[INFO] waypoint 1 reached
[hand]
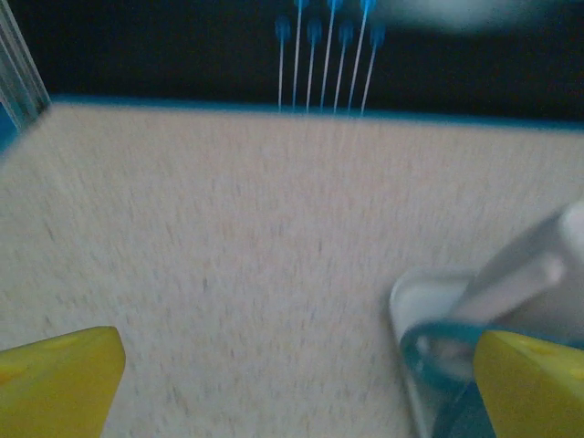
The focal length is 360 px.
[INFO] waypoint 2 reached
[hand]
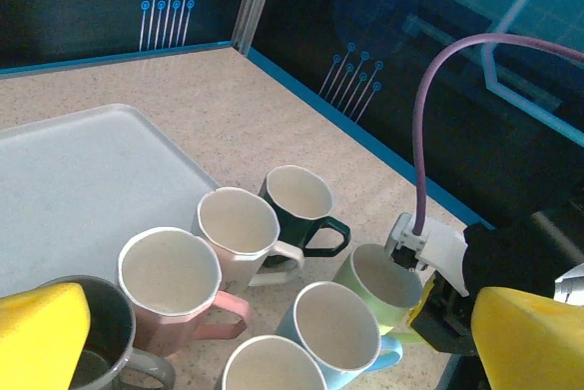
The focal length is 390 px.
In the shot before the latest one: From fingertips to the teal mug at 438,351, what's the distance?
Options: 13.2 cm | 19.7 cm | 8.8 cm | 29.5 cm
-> 13.2 cm
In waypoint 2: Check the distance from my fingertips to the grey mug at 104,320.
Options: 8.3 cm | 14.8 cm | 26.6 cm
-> 26.6 cm
